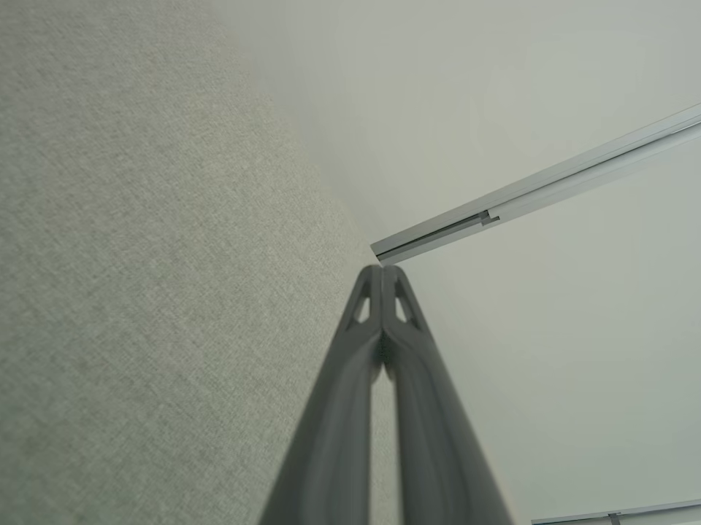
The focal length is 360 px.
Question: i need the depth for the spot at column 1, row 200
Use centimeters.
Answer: approximately 14.4 centimeters

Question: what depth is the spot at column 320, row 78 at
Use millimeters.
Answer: approximately 623 millimeters

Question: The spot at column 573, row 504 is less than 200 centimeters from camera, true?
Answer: yes

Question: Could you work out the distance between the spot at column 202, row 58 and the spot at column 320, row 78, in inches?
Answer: approximately 14.6 inches

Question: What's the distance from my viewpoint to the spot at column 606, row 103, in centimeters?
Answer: approximately 52.4 centimeters

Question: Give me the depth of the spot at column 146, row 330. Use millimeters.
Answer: approximately 170 millimeters

